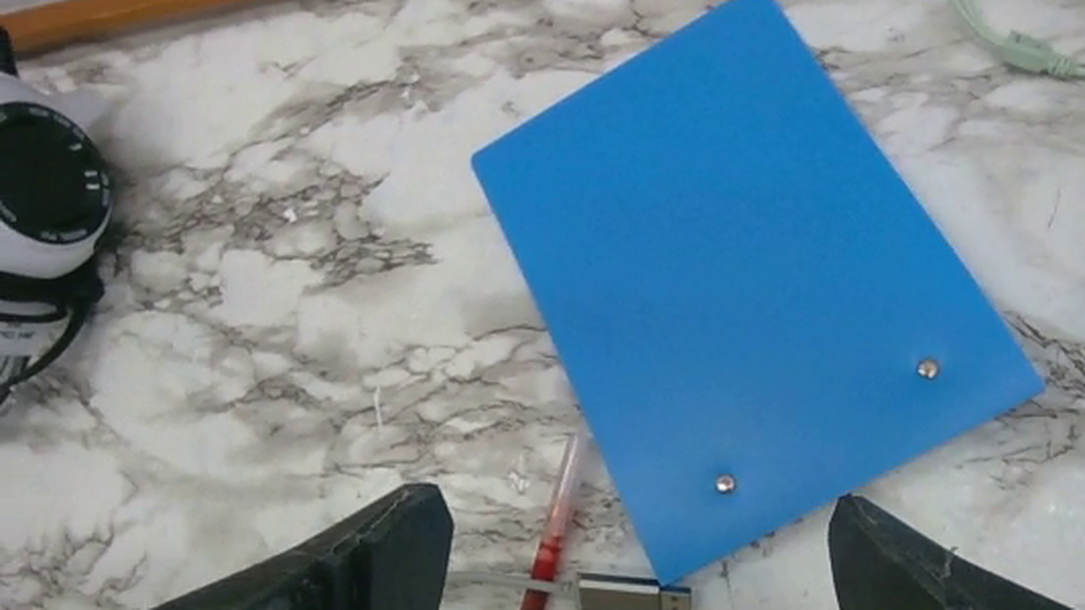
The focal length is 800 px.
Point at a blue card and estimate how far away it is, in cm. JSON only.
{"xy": [752, 295], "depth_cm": 32.9}
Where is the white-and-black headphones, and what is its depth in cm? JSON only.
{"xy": [55, 190], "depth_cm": 38.5}
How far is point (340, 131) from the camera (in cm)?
41.3
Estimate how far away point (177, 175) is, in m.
0.43
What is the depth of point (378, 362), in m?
0.38
